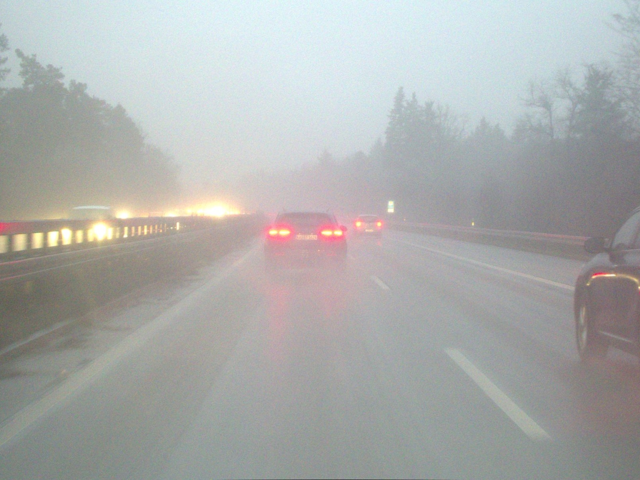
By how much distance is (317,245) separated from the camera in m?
29.5

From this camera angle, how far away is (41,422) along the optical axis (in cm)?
992

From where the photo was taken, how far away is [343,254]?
2957cm

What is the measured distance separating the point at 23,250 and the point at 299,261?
10.4 meters

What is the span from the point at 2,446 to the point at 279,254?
20.9m

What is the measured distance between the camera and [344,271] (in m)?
29.6

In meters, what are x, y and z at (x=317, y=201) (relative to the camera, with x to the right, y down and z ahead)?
(-0.06, -0.83, 29.66)

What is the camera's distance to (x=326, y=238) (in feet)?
97.0

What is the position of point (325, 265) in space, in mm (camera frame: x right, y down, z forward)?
(126, 544, 29599)

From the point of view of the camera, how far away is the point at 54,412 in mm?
10554

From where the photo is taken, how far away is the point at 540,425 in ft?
32.6

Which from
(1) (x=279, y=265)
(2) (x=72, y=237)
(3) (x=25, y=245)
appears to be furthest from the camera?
(1) (x=279, y=265)

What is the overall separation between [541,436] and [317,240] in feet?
66.0

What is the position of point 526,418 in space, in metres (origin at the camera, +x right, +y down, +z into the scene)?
(1.56, 1.34, 10.39)

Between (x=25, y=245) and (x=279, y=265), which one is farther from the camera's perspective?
(x=279, y=265)

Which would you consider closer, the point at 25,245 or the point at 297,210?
the point at 25,245

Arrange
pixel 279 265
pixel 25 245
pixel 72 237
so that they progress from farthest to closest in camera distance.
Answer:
1. pixel 279 265
2. pixel 72 237
3. pixel 25 245

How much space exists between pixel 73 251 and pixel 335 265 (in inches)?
292

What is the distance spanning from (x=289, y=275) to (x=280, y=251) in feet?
1.79

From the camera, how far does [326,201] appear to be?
29.8 metres

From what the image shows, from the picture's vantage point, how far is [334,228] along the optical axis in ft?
97.1

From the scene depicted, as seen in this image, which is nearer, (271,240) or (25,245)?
(25,245)

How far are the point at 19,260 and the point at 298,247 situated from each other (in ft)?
34.4
